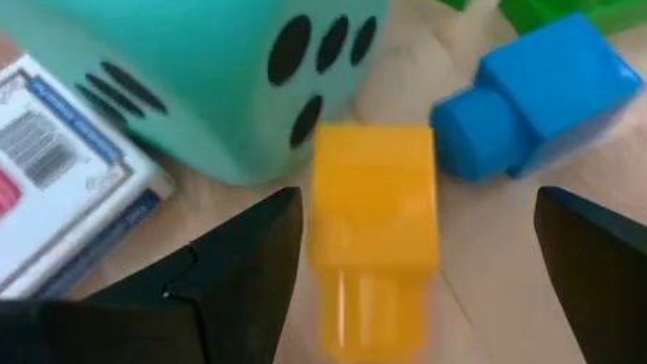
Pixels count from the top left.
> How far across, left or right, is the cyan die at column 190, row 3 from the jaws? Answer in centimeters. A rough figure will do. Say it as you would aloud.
Left: five centimetres.
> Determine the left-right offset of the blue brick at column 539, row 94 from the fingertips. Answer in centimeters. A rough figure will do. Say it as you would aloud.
Right: three centimetres.
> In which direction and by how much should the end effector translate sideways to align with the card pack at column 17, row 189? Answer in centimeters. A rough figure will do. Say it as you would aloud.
Left: eleven centimetres.
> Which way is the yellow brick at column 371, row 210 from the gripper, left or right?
Left.
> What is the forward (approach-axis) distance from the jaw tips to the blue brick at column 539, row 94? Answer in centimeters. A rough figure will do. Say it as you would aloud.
Three centimetres.
